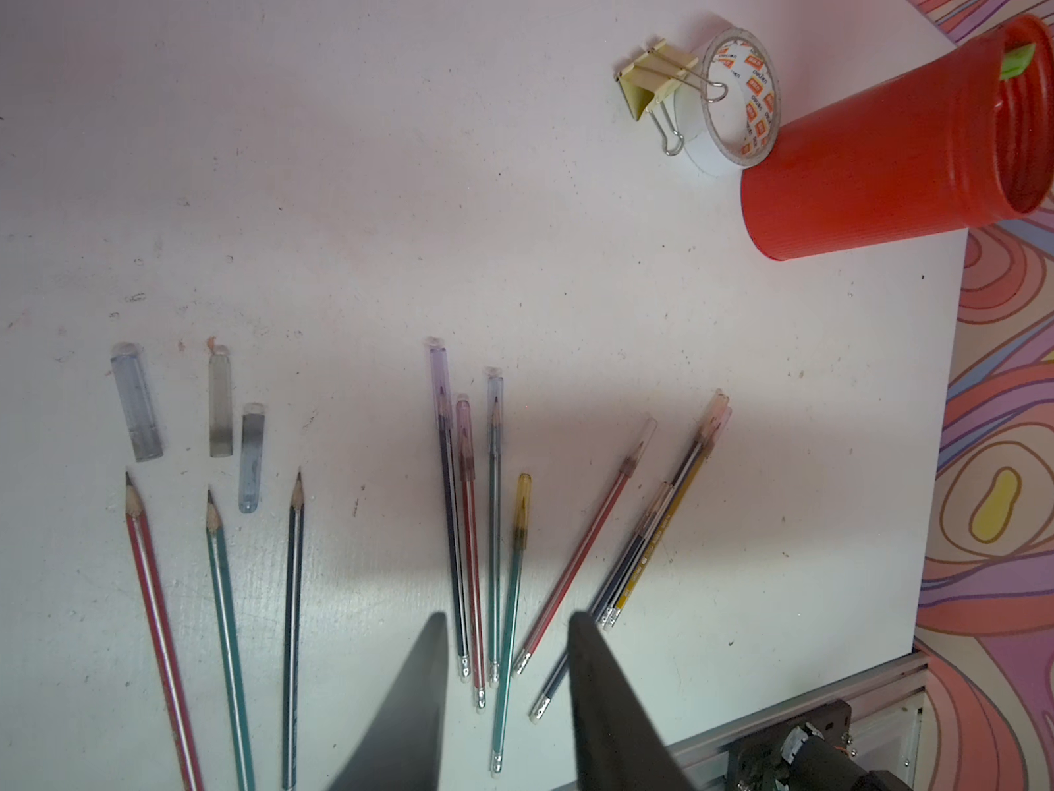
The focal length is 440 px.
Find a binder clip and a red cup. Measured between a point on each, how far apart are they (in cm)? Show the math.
Binder clip: at (648, 81), depth ≈ 30.4 cm
Red cup: at (900, 150), depth ≈ 28.1 cm
Offset in the image plane ≈ 16.3 cm
Depth offset = 30.4 − 28.1 = 2.3 cm
Straight-line distance = √(offset in the image plane² + depth offset²) = √(16.3² + 2.3²) = 16.5 cm
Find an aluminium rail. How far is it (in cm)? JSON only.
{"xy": [798, 698], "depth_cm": 47.7}
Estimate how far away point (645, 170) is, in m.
0.332
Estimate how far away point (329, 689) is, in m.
0.260
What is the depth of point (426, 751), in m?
0.071
